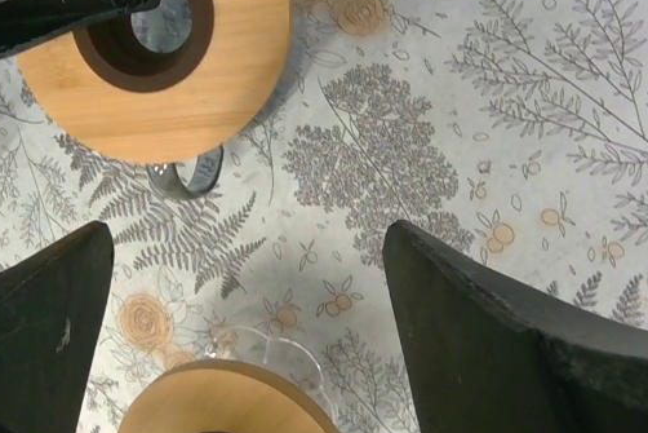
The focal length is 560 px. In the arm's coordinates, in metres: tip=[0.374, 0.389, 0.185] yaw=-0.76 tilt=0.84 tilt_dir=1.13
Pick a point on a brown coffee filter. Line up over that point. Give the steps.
Brown coffee filter: pixel (216, 402)
Where the gripper would land: (352, 167)
Error right in the picture ≈ -0.045 m
Error up in the picture ≈ -0.099 m
Picture right, in the arm's axes = (cos(yaw), sin(yaw)) = (cos(-0.76), sin(-0.76)) = (0.725, -0.689)
Picture up, in the arm's axes = (-sin(yaw), cos(yaw)) = (0.689, 0.725)
Move = error right × picture right + error up × picture up = -0.045 × (0.725, -0.689) + (-0.099) × (0.689, 0.725) = (-0.101, -0.041) m
Target = tip + move = (0.374, 0.389) + (-0.101, -0.041) = (0.273, 0.348) m
Distance to move = √((-0.101)² + (-0.041)²) = 0.109 m
Lined up before the move (within 0.02 m)? 0.109 ≥ 0.02, so no
